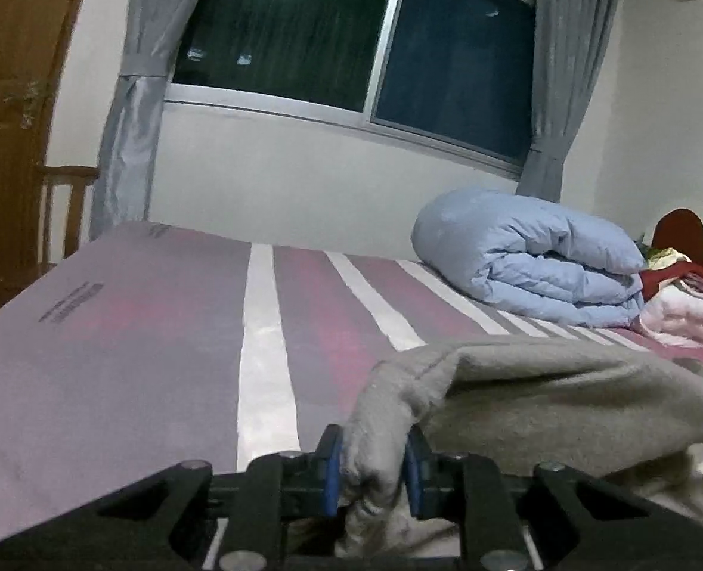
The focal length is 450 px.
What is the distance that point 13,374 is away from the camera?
312mm

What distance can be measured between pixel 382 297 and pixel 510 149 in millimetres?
1404

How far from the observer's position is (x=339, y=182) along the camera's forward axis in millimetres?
1674

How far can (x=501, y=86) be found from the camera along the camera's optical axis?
70.85 inches

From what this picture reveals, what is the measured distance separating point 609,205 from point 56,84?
7.934 ft

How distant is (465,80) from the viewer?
5.758 feet

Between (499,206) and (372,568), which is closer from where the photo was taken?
(372,568)

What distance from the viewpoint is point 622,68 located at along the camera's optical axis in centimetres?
180.2

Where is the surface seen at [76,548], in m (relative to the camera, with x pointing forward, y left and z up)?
(0.052, 0.045, -0.040)

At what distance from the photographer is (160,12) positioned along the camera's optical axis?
1.22 metres

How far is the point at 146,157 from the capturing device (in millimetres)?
1376

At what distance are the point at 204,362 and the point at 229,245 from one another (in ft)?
2.12

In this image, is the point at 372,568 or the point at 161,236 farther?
the point at 161,236

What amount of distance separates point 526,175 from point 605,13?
40.95 inches

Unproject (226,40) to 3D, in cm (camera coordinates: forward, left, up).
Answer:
(147.7, 48.0, 94.7)

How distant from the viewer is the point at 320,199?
5.472 feet

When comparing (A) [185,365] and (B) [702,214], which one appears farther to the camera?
(B) [702,214]
